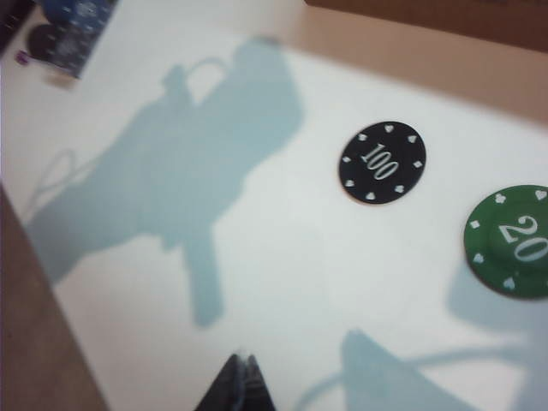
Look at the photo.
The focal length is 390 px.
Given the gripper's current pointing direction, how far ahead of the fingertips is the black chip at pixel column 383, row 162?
approximately 0.095 meters
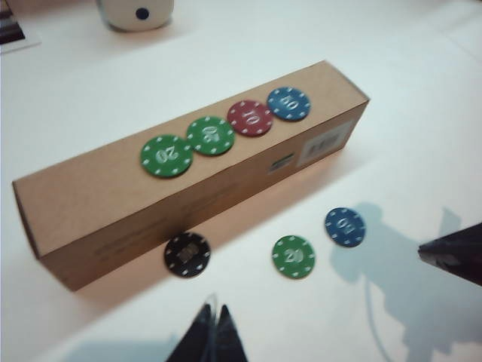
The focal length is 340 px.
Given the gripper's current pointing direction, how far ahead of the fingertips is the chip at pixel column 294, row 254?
approximately 0.165 meters
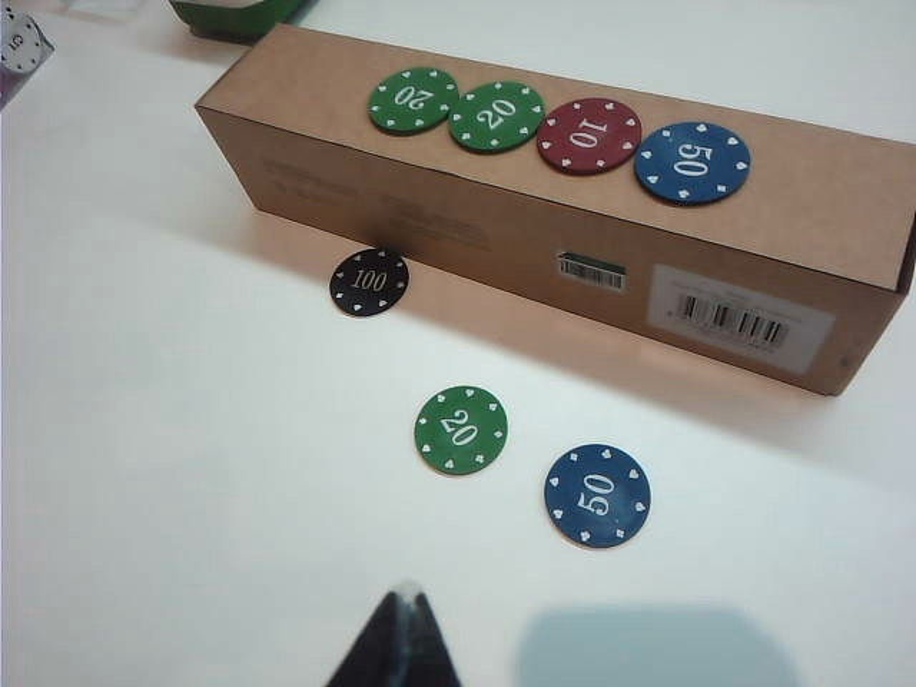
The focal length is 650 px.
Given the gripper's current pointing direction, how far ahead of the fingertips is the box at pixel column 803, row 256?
approximately 0.127 meters
